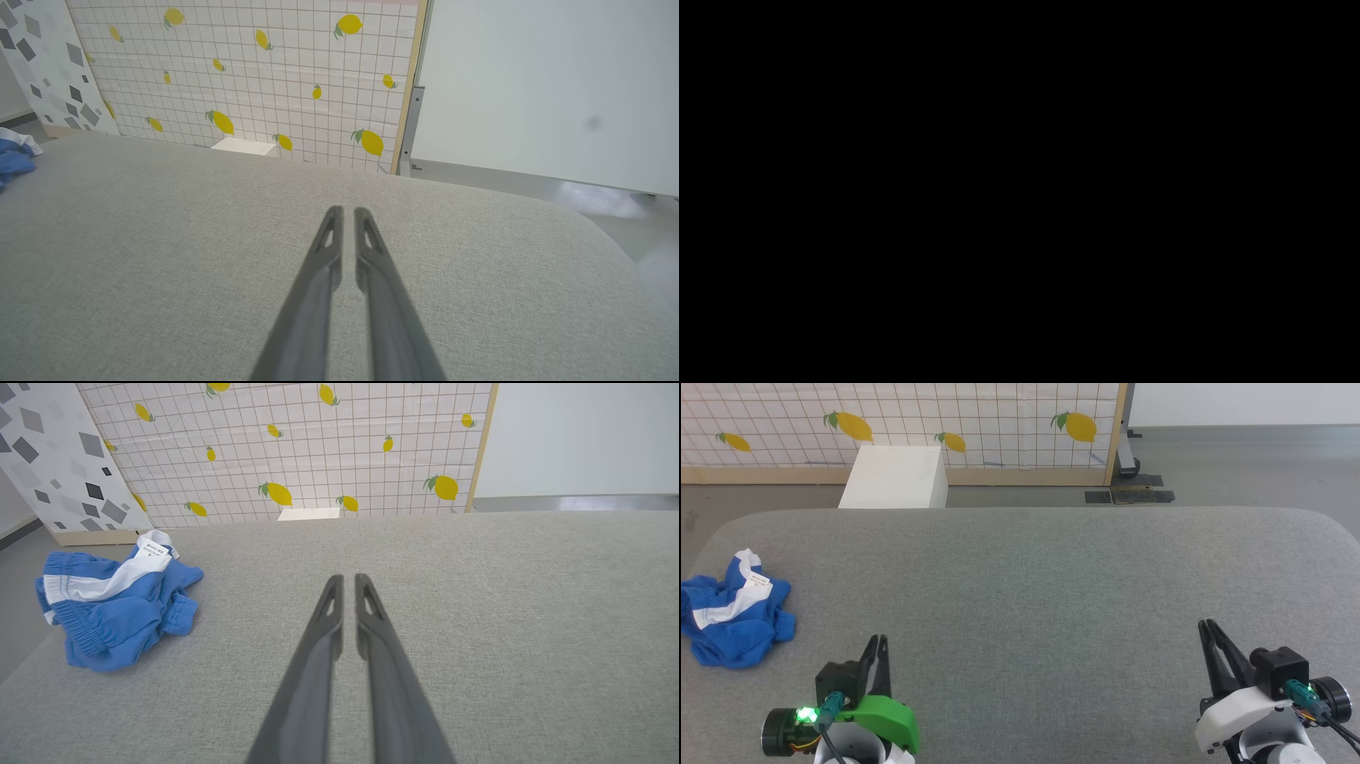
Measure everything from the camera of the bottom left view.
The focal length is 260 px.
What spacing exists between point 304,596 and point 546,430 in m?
1.120

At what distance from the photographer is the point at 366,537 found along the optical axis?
379 millimetres

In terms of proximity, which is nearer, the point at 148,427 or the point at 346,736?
the point at 346,736

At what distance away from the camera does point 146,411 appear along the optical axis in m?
0.790

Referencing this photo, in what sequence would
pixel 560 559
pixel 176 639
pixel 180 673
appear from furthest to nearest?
pixel 560 559 > pixel 176 639 > pixel 180 673

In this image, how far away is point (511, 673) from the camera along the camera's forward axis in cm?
20.2

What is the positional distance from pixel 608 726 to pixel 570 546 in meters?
0.235

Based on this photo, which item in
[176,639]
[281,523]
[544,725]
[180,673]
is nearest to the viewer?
[544,725]

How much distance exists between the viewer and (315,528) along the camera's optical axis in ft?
1.381

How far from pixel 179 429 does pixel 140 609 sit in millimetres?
833

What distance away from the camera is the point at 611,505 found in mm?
1035

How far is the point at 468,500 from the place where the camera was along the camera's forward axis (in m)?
0.899

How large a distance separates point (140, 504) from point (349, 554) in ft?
3.455

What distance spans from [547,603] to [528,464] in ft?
3.233

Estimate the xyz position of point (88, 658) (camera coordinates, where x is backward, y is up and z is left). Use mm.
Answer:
(-215, -85, 216)

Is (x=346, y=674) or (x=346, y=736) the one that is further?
(x=346, y=674)

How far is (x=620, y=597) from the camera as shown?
0.250 m

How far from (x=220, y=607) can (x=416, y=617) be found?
0.687 feet

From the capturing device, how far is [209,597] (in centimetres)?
30.0

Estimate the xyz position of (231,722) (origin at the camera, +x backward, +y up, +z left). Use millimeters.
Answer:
(-195, -123, 81)

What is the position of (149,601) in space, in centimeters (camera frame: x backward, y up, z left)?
(-23.4, -3.6, 17.2)

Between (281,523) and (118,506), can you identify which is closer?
(281,523)

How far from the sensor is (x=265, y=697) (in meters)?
0.206
